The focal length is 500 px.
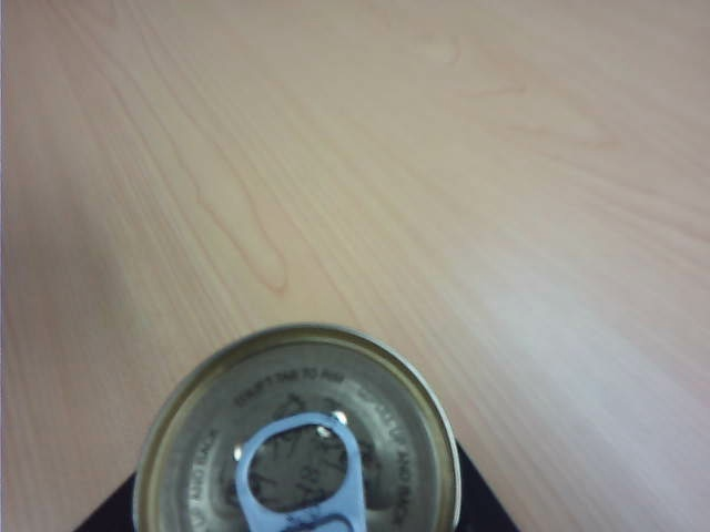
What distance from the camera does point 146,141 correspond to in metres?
0.337

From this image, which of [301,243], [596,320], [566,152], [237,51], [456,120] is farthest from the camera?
[237,51]

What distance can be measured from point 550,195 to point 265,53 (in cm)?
25.2

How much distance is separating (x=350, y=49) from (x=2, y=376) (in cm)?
31.3

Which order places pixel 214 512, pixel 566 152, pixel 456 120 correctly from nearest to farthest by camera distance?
pixel 214 512, pixel 566 152, pixel 456 120

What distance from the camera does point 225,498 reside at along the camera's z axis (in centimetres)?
8.8

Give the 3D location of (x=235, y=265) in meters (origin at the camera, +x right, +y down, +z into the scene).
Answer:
(-0.066, 0.001, 0.264)

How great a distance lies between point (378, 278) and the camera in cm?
25.1

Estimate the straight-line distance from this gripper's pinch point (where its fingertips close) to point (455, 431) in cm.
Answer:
11.8

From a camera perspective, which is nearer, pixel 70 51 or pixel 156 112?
pixel 156 112

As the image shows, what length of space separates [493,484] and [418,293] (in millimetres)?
90

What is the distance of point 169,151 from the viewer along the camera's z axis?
0.328 m

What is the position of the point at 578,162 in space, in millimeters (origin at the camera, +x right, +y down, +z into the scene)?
(126, -59, 293)

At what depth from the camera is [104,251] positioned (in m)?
0.277

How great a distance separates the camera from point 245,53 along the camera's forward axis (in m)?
0.401

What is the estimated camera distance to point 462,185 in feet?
0.945

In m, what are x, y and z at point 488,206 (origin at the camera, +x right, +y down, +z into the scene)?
(0.070, -0.032, 0.276)

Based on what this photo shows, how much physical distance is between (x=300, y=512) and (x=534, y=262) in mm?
195

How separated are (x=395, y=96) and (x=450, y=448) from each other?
0.976 feet

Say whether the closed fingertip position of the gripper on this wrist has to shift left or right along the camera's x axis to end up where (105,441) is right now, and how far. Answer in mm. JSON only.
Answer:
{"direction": "left", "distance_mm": 96}

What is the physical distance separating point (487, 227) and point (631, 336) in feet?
0.280

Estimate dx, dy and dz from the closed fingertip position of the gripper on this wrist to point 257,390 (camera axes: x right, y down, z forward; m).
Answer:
(-0.011, -0.013, 0.001)

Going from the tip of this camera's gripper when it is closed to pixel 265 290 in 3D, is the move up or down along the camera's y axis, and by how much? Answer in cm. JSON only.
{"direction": "up", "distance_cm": 2.4}

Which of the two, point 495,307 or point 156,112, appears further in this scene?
point 156,112

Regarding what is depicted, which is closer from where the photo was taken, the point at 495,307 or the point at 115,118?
the point at 495,307

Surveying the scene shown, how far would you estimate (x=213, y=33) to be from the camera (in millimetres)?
426

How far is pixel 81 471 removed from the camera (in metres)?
0.201
